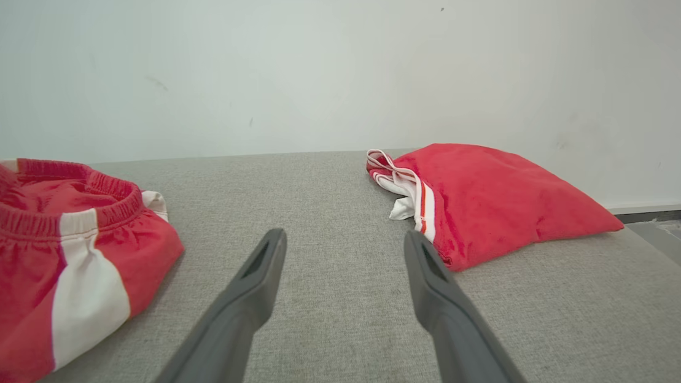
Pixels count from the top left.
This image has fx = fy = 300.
How much is the distance from the surface at x=163, y=207 to the white panel at pixel x=88, y=288 in cm? Tell me briefly.
Answer:
Straight line: 11.7 cm.
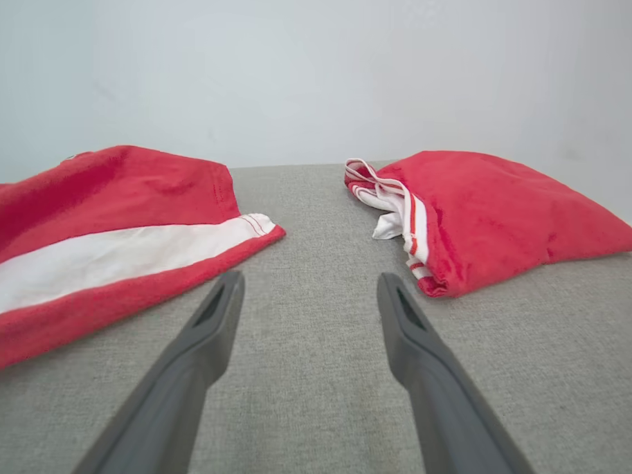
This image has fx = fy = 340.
How much is the distance from the garment at pixel x=45, y=261 to the surface at x=608, y=176 in cm? Tell me briefly.
Answer:
Straight line: 98.5 cm.
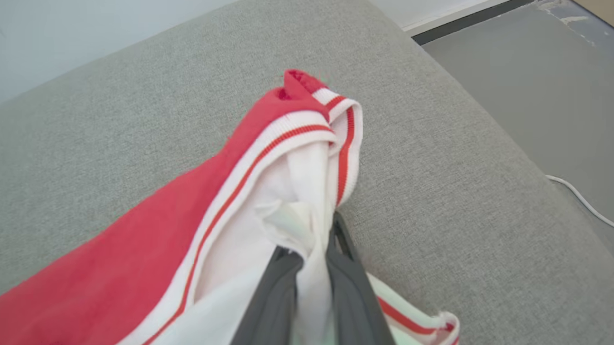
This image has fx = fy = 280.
How much is the distance from the surface at x=548, y=338 to the garment at pixel x=130, y=257 in cm? Tell me briefly.
Answer:
Straight line: 24.2 cm.
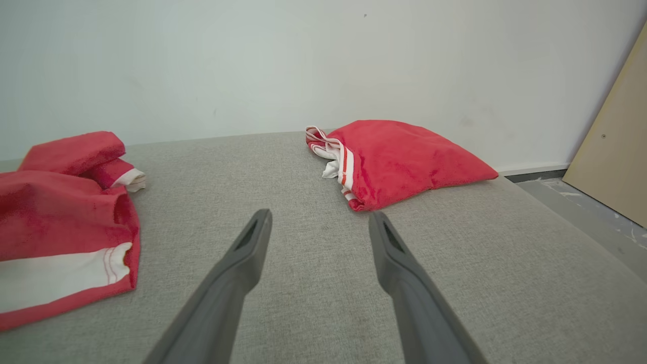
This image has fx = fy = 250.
How much is the distance from the surface at x=341, y=303 to the garment at pixel x=60, y=213 in cm? Tell me briefly.
Answer:
Straight line: 22.4 cm.
